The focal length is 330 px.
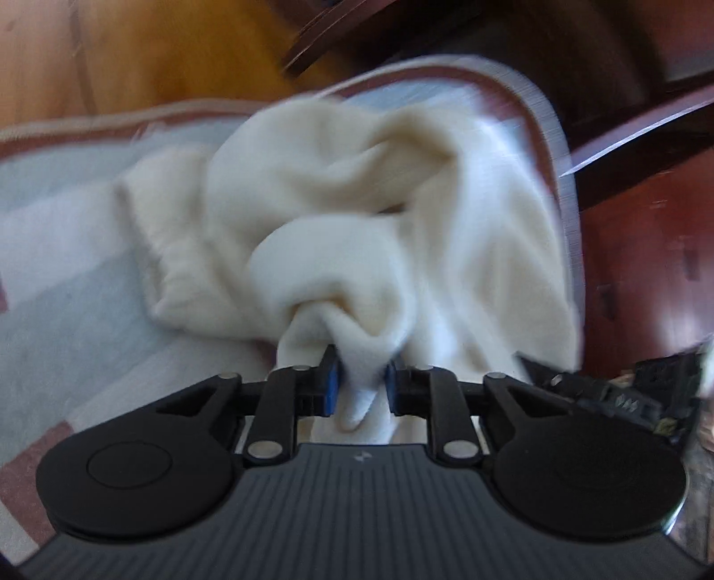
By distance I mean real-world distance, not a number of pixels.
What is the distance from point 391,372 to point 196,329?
0.119 meters

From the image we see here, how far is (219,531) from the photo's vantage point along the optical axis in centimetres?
4.3

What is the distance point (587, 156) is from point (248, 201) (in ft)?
1.290

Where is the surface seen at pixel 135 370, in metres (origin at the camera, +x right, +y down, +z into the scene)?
(-0.121, 0.042, 0.145)

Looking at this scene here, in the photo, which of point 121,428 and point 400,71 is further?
point 400,71

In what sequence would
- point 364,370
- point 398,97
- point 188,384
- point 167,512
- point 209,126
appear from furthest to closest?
point 398,97 → point 209,126 → point 188,384 → point 364,370 → point 167,512

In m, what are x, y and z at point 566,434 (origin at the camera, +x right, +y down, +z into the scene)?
(0.047, 0.033, 0.061)

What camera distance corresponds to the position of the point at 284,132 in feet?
0.666

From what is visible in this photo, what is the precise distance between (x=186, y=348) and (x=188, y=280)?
0.044 meters

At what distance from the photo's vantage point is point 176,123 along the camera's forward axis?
0.214m

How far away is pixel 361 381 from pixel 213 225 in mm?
135

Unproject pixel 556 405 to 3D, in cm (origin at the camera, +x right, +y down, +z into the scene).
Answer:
(5.1, 2.9, 7.3)

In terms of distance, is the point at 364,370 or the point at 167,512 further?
the point at 364,370

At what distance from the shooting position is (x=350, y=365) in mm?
118

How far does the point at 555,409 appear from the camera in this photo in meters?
0.072

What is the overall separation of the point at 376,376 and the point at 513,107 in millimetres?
337

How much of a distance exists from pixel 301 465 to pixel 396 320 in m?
0.069

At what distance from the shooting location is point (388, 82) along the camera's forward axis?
0.340m

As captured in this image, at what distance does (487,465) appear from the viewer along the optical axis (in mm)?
61

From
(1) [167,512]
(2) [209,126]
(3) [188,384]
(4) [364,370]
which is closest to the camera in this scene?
(1) [167,512]

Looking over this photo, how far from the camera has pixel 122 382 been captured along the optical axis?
0.137 meters

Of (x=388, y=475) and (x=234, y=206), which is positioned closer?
(x=388, y=475)

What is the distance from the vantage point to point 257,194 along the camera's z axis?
0.178 meters
